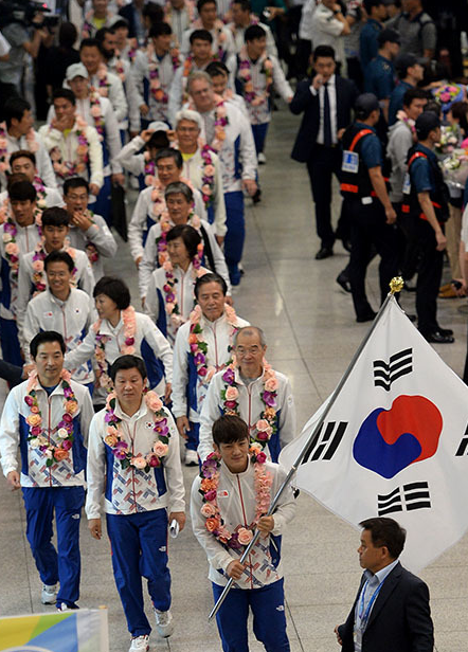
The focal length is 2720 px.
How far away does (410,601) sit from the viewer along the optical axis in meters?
11.6

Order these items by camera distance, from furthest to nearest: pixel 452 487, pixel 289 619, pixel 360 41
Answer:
1. pixel 360 41
2. pixel 289 619
3. pixel 452 487

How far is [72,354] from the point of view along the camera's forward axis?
17680 millimetres

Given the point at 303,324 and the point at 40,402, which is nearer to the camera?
the point at 40,402

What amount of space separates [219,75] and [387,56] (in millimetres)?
3127

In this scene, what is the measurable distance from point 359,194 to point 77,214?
11.5 feet

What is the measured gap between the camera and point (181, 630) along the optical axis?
15298mm

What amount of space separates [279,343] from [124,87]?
7.18 meters

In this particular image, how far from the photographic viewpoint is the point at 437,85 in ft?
89.4

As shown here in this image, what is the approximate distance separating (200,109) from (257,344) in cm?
970

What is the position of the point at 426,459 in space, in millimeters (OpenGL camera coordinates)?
(899, -627, -12739)

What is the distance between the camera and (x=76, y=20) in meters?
36.6

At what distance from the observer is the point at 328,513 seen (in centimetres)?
1781

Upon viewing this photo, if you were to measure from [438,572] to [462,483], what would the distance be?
3.61m

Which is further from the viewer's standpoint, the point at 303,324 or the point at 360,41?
the point at 360,41

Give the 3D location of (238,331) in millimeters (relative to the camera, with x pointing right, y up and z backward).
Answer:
(26, -32, -15078)

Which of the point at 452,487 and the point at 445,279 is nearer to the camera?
the point at 452,487

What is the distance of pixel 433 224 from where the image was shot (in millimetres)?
21831

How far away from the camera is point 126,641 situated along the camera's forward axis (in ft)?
49.8

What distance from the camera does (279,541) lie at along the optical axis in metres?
13.5

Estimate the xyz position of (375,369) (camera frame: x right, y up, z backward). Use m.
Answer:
(0.66, -0.21, -12.76)

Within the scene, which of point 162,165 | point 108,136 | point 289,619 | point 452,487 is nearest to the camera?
point 452,487

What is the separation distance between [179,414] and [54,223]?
2.44m
